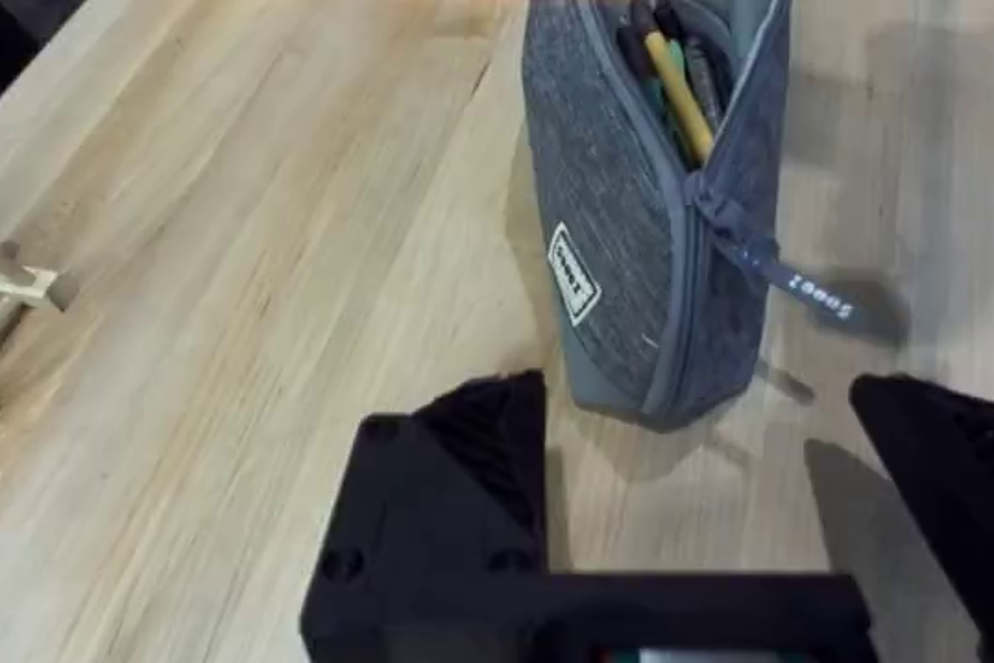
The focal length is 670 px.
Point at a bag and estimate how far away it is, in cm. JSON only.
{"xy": [666, 265], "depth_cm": 21.9}
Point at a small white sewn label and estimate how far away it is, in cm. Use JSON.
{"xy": [579, 287], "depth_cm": 25.9}
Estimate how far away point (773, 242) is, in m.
0.225
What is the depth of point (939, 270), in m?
0.294
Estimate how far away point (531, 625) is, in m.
0.107
